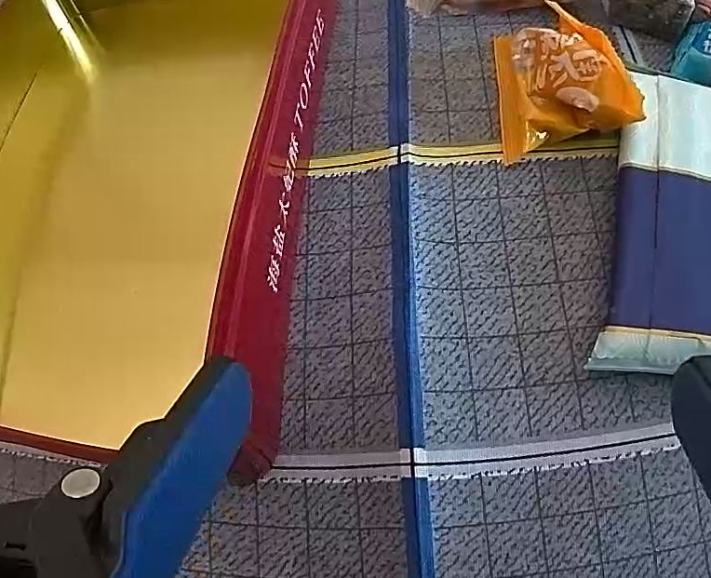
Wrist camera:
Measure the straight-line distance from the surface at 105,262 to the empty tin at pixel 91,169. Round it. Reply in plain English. approx 0.05 m
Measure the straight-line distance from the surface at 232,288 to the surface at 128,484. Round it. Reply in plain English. approx 0.08 m
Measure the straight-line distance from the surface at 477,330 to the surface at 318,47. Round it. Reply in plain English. approx 0.13 m
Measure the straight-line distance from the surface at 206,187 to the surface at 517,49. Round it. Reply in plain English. approx 0.13 m
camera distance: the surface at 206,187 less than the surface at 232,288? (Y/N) N
